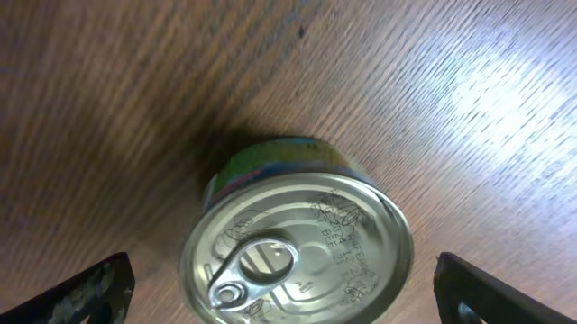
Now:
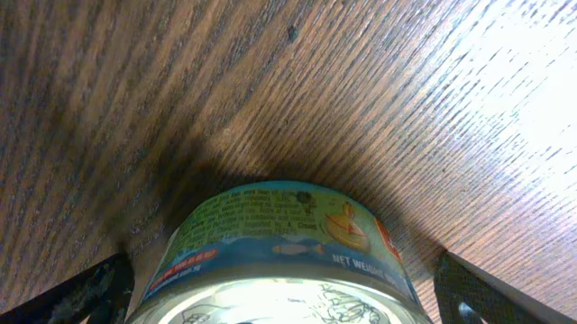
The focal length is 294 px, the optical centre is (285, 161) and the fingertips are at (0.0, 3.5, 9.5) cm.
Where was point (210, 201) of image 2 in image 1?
[243, 152]
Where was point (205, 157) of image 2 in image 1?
[236, 122]
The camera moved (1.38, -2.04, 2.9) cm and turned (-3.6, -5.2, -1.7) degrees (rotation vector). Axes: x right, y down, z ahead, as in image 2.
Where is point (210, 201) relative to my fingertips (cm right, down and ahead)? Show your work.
Match in image 1: (243, 152)
Lens distortion: small
With the camera's turn undone = (243, 152) rotated by (3.6, 5.2, 1.7) degrees = (270, 133)
Parallax in y = 133 - 201 = -68 px
Pixels from centre = 133 - 161 = -28 px
Depth = (focal length · move down - pixels from centre · move ahead) / parallax = (294 · (-2.04) - (-28) · 2.9) / (-68) = (-599.76 - (-81.2)) / (-68) = -518.56 / (-68) = 7.6 cm
Right of the camera = (x - centre x) · depth / focal length = (210 - 285) · 7.6 / 294 = -1.9 cm
Down from the camera = (y - centre y) · depth / focal length = (201 - 161) · 7.6 / 294 = 1.0 cm
Offset = (right, down, depth) - fingertips = (-1.9, 1.0, 7.6) - (0.0, 3.5, 9.5) = (-1.9, -2.5, -1.9) cm
Would closing now pinch that exact spot? no
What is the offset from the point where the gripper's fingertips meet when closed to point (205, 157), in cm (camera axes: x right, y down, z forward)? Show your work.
Match in image 1: (236, 122)
Lens distortion: small
With the camera's turn undone = (236, 122) rotated by (3.6, 5.2, 1.7) degrees = (264, 102)
Parallax in x = 264 - 205 = 59 px
Pixels from centre = 264 - 285 = -21 px
Depth = (focal length · move right - pixels from centre · move ahead) / parallax = (294 · 1.38 - (-21) · 2.9) / 59 = (405.72 - (-60.9)) / 59 = 466.62 / 59 = 7.9 cm
Right of the camera = (x - centre x) · depth / focal length = (205 - 285) · 7.9 / 294 = -2.1 cm
Down from the camera = (y - centre y) · depth / focal length = (157 - 161) · 7.9 / 294 = -0.1 cm
Offset = (right, down, depth) - fingertips = (-2.1, -0.1, 7.9) - (0.0, 3.5, 9.5) = (-2.1, -3.6, -1.6) cm
Would closing now pinch that exact spot? no
